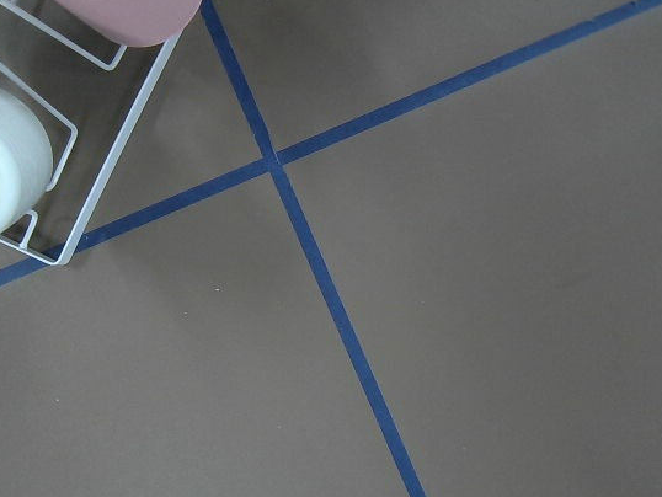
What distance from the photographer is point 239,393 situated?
1.256ft

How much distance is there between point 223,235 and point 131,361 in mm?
105

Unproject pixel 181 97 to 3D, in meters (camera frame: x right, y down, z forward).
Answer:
(-0.100, -0.101, 0.385)

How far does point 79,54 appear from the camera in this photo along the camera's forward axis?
382 mm

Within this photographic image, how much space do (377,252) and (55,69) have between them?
0.810 ft

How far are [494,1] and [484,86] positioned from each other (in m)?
0.06

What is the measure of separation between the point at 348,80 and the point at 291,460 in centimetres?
26.0

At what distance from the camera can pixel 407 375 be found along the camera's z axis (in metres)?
0.39

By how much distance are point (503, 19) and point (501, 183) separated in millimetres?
112

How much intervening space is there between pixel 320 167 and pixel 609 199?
0.652ft

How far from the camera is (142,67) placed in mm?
383

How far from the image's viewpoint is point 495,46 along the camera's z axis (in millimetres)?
392

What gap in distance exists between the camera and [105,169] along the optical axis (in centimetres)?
38.0

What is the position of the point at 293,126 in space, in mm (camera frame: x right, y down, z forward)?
(-25, -82, 387)

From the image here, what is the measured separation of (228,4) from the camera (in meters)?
0.39

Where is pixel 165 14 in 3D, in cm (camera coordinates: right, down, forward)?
(-8.8, -12.5, 30.7)

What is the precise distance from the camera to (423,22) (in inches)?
15.38

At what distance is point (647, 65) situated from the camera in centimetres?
39.5
